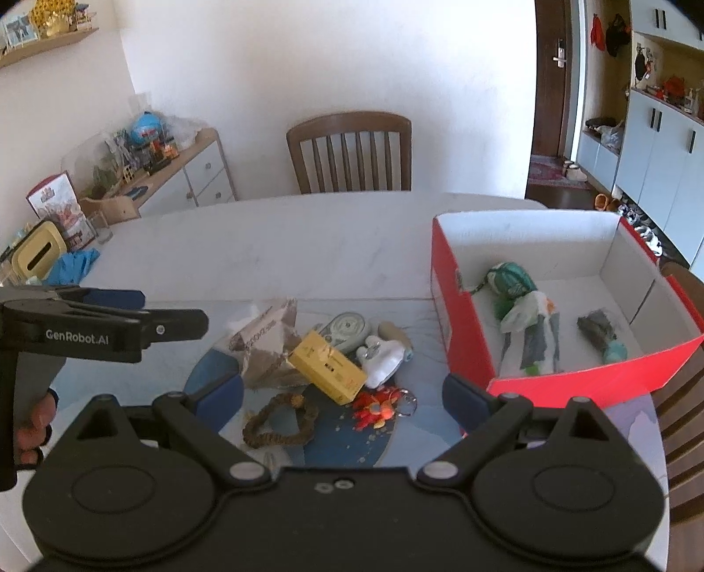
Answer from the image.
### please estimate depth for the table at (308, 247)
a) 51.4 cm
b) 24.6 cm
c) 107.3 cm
a

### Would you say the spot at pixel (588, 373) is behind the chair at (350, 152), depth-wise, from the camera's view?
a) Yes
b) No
b

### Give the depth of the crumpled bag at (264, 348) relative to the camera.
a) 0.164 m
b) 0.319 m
b

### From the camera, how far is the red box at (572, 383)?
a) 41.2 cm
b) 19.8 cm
b

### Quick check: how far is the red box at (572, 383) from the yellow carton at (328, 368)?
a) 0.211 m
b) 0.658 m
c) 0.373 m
a

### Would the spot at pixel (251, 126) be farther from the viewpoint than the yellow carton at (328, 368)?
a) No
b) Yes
b

